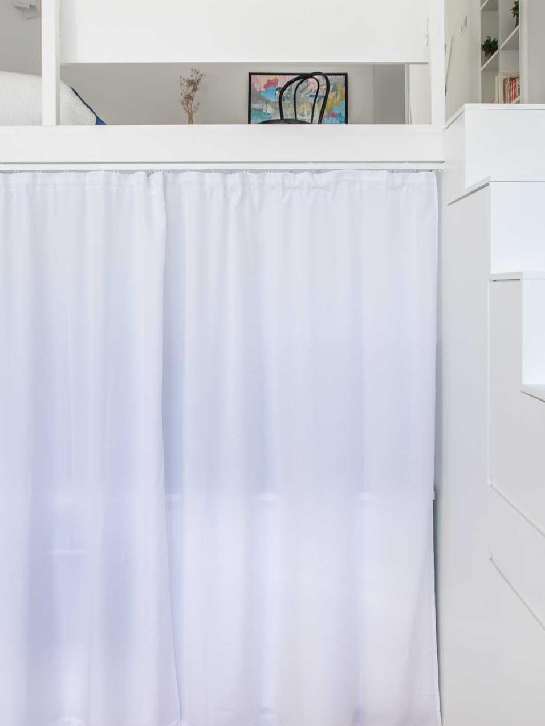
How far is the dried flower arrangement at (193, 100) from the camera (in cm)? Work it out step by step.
Opposite edges: (196, 69), (187, 124)
True size ≈ 26.3 cm
Size in pixels = √((196 - 187)² + (124 - 69)²) = 56 px
Focal length ≈ 730 px
Depth = focal length · true size / size in pixels = 730 · 26.3 / 56 = 342.8 cm
